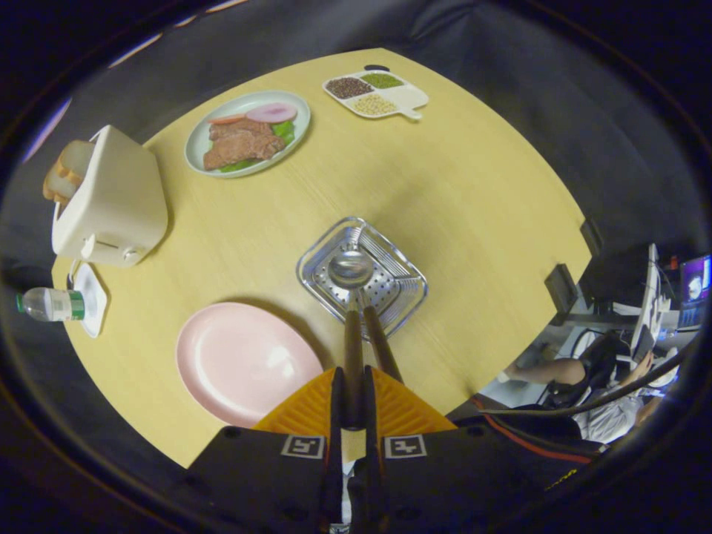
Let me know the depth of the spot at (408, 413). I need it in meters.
0.086 m
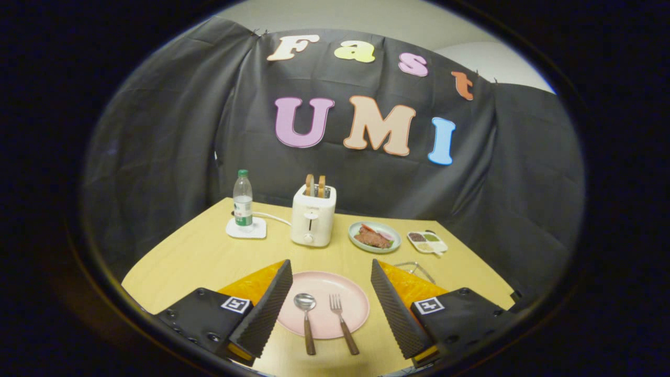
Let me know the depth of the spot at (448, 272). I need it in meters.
0.437 m
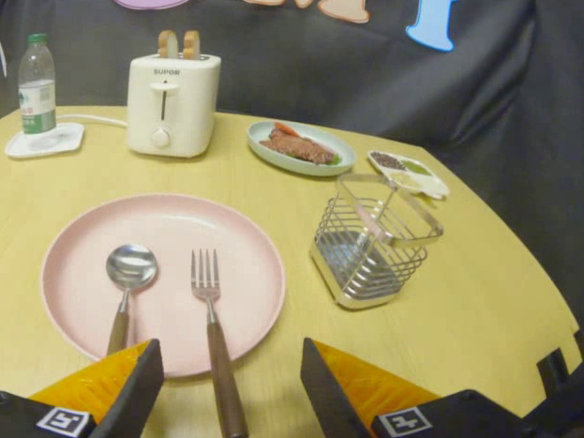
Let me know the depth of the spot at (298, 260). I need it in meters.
0.318 m
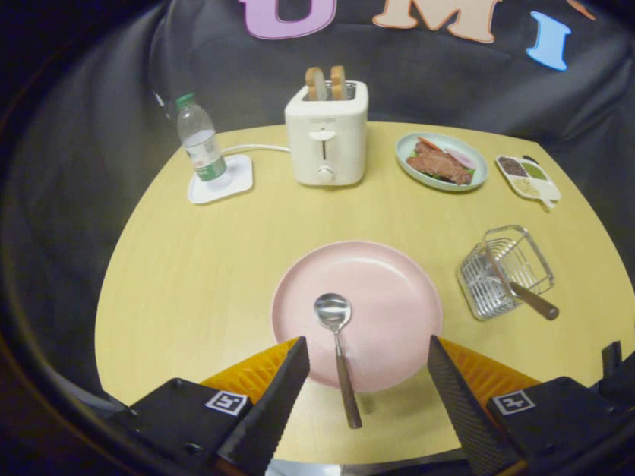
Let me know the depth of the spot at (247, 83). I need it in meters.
0.613 m
